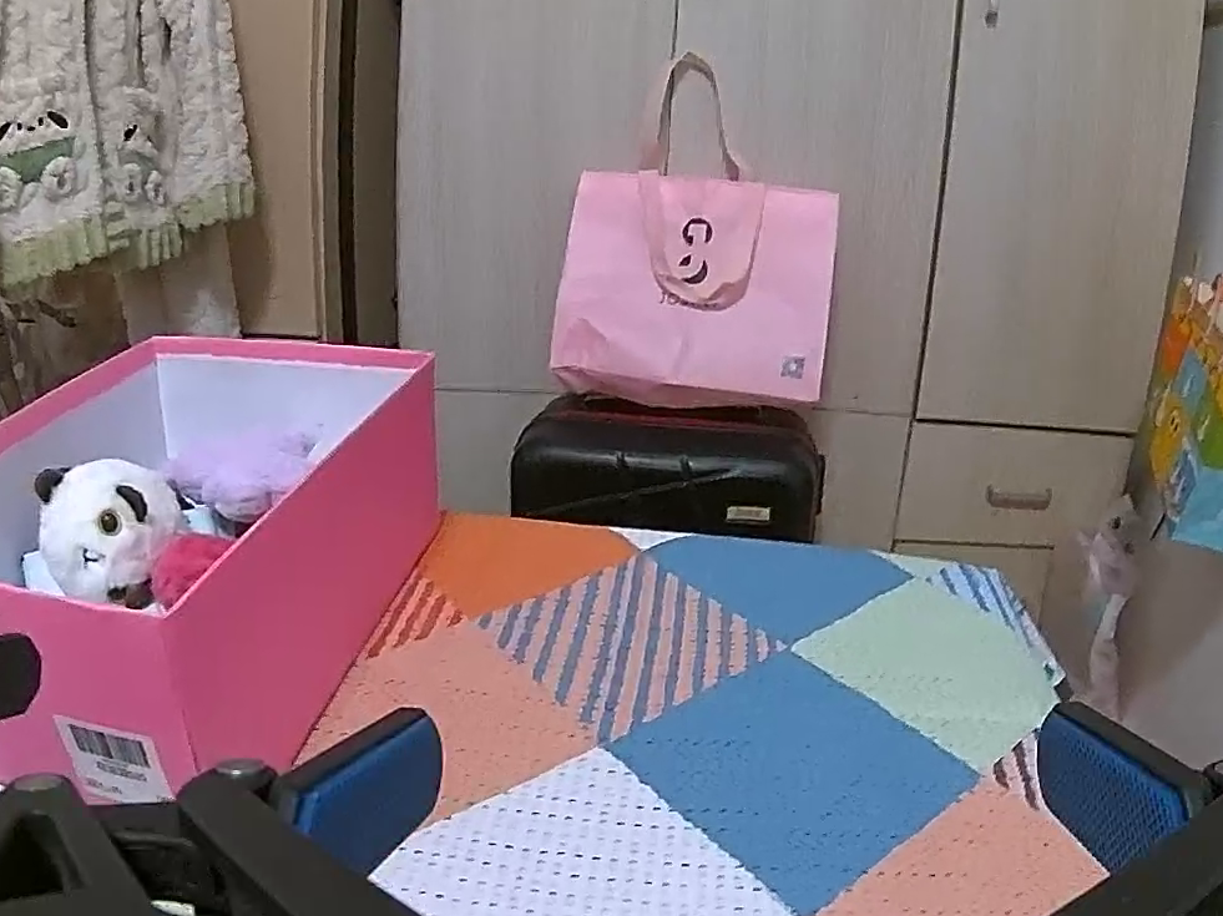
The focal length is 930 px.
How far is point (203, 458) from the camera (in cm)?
43.0
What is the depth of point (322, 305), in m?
1.293
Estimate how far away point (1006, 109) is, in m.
1.082
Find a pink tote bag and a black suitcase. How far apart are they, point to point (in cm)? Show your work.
Pink tote bag: at (693, 291), depth ≈ 105.7 cm
Black suitcase: at (671, 469), depth ≈ 103.7 cm
Gap in the image plane ≈ 20.9 cm
Depth gap = 105.7 - 103.7 = 2.0 cm
Straight-line distance = √(gap in the image plane² + depth gap²) = √(20.9² + 2.0²) = 21.0 cm
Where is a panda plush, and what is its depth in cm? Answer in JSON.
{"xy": [95, 525], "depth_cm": 33.9}
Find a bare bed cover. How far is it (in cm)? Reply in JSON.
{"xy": [751, 737], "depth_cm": 40.4}
